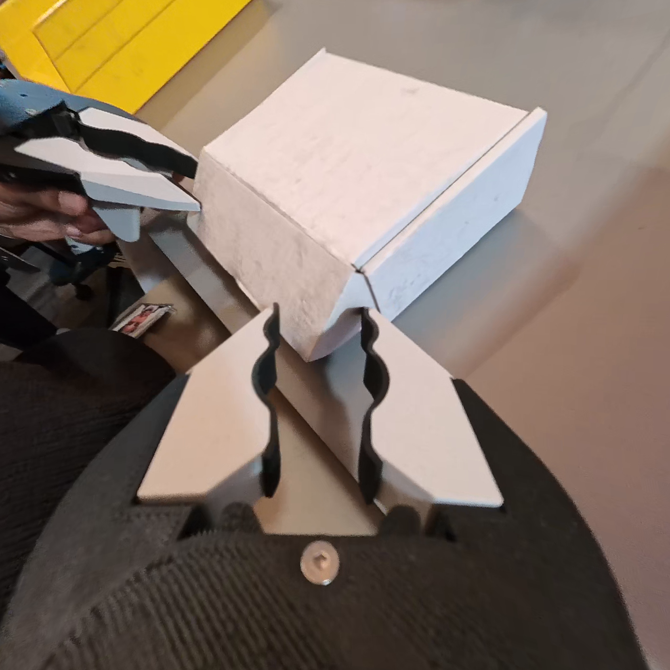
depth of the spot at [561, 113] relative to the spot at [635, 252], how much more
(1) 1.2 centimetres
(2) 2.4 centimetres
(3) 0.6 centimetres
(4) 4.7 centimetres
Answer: 4
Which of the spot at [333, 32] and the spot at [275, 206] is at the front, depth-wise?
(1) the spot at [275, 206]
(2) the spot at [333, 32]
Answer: 1
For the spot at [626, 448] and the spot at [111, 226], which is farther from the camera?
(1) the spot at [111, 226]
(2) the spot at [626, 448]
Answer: 1
